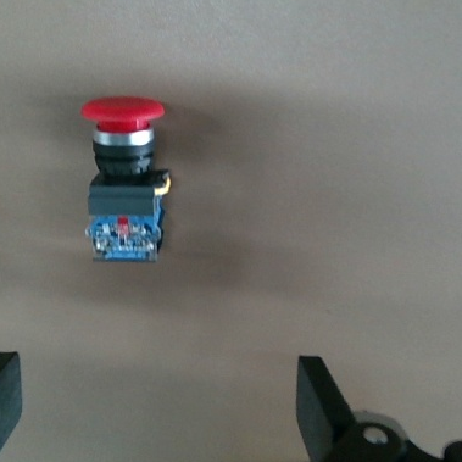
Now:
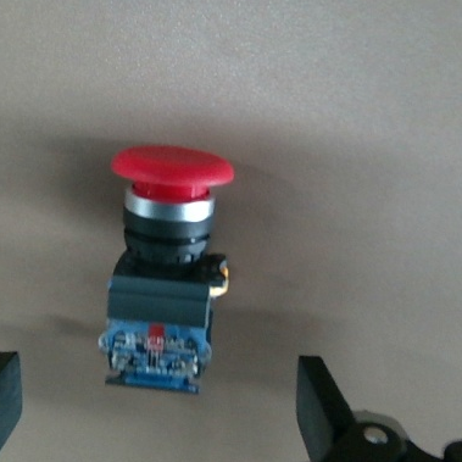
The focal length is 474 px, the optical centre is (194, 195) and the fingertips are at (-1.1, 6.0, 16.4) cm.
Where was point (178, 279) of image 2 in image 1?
[134, 185]
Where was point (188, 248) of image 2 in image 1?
[137, 163]
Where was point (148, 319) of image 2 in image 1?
[116, 214]
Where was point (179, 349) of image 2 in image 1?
[139, 232]
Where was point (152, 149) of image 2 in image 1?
[108, 99]
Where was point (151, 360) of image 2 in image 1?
[122, 241]
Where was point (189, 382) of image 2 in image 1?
[149, 254]
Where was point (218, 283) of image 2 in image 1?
[161, 185]
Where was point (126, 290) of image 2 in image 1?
[100, 195]
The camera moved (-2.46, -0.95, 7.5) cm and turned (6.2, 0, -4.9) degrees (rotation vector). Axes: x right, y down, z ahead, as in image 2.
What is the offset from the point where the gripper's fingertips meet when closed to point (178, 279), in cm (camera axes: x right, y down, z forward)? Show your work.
In image 1: (134, 185)
Lens distortion: small
Without the rotation = (134, 185) rotated by (-6.2, 0, 4.9) degrees = (133, 231)
Shift in y = 231 - 279 = -48 px
Pixels from centre = 231 - 195 = 36 px
Depth = (focal length * move down - pixels from centre * move ahead) / shift = (474 * (-0.95) - 36 * 7.5) / (-48) = (-450.3 - 270) / (-48) = -720.3 / (-48) = 15.0 cm
Right of the camera = (x - centre x) * depth / focal length = (178 - 194) * 15.0 / 474 = -0.5 cm
Down from the camera = (y - centre y) * depth / focal length = (279 - 195) * 15.0 / 474 = 2.7 cm
Offset = (right, down, depth) - fingertips = (-0.5, 2.7, 15.0) - (-1.1, 6.0, 16.4) = (0.6, -3.3, -1.4) cm
Between the fingers? no
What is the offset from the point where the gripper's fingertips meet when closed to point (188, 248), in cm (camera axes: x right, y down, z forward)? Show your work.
In image 1: (137, 163)
Lens distortion: small
Without the rotation = (137, 163) rotated by (-6.2, 0, 4.9) degrees = (138, 210)
Shift in x = 138 - 188 = -50 px
Pixels from centre = 138 - 194 = -56 px
Depth = (focal length * move right - pixels from centre * move ahead) / shift = (474 * (-2.46) - (-56) * 7.5) / (-50) = (-1166.04 - (-420)) / (-50) = -746.04 / (-50) = 14.9 cm
Right of the camera = (x - centre x) * depth / focal length = (188 - 194) * 14.9 / 474 = -0.2 cm
Down from the camera = (y - centre y) * depth / focal length = (248 - 195) * 14.9 / 474 = 1.7 cm
Offset = (right, down, depth) - fingertips = (-0.2, 1.7, 14.9) - (-1.1, 6.0, 16.4) = (0.9, -4.3, -1.5) cm
Between the fingers? no
